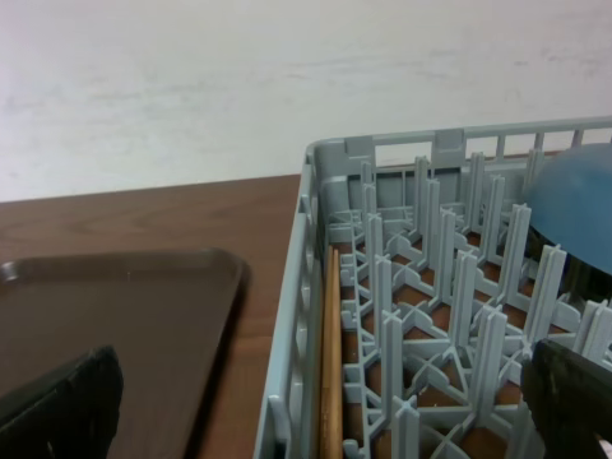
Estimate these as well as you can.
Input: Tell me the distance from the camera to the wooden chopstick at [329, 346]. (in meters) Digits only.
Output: 0.29
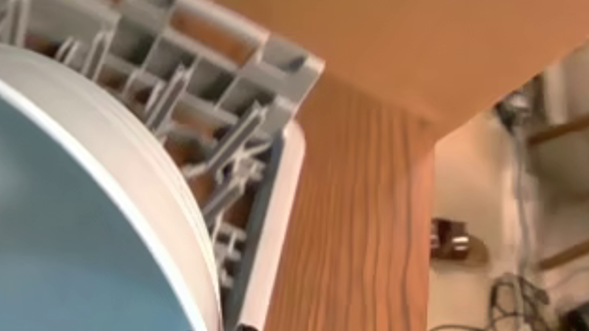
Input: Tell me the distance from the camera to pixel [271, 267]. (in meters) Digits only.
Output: 0.37
